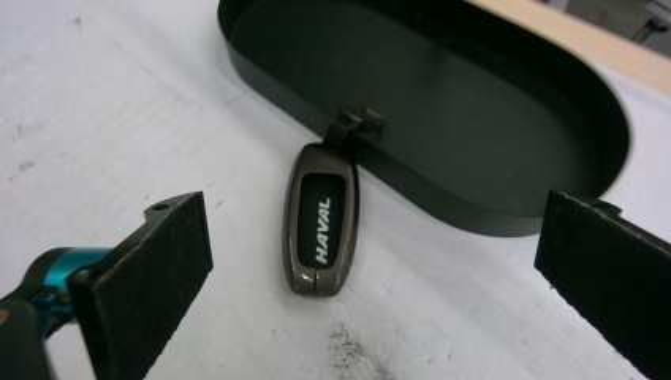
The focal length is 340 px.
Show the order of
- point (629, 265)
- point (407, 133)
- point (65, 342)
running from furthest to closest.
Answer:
point (407, 133), point (65, 342), point (629, 265)

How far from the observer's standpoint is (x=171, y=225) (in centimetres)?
7.5

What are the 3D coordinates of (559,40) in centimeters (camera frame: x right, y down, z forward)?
(21.0, -14.0, 31.8)

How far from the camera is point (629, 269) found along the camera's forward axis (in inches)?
2.78

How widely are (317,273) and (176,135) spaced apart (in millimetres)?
137

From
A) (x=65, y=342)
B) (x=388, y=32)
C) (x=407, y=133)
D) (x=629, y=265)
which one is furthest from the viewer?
(x=388, y=32)

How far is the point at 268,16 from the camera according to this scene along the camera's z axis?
11.37 inches

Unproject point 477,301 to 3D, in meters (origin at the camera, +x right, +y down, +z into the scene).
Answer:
(0.077, 0.059, 0.184)

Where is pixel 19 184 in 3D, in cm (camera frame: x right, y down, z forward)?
(-19.2, -0.4, 20.8)

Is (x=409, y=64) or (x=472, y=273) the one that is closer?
(x=472, y=273)

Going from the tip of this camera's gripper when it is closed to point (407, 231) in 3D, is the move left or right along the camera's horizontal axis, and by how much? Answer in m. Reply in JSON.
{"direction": "right", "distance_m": 0.034}

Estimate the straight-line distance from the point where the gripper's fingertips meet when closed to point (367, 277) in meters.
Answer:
0.085

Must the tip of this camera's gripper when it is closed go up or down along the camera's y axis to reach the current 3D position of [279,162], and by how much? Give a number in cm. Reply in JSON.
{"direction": "up", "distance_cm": 2.7}

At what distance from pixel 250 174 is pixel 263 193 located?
1.6cm

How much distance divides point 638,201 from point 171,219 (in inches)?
10.69

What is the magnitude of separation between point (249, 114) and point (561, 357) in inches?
9.09

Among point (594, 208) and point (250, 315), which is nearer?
point (594, 208)

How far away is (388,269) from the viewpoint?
190 mm

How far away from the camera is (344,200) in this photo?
0.191 meters

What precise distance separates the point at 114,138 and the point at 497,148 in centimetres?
25.6

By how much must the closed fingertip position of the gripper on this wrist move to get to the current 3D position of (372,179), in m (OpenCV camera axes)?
(0.015, -0.015, 0.105)

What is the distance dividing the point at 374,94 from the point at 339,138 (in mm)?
71

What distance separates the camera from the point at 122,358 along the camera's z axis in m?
0.060

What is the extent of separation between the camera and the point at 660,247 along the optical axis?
6.5cm

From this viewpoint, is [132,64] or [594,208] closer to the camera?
[594,208]

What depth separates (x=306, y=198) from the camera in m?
0.191

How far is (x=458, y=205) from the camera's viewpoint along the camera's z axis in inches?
7.24
